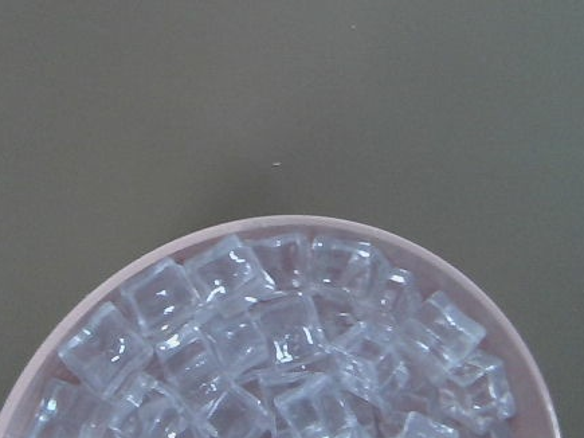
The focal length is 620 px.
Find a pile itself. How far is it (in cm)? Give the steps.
Pixel: (286, 356)
Opposite edges: (61, 358), (497, 358)
Apparent size = 497 - 61 = 436 px
True size ≈ 15.2 cm
Distance = focal length * true size / apparent size = 620 * 15.2 / 436 = 21.6 cm
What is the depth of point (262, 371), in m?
0.233
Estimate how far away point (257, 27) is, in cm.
29.9
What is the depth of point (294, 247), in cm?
21.8
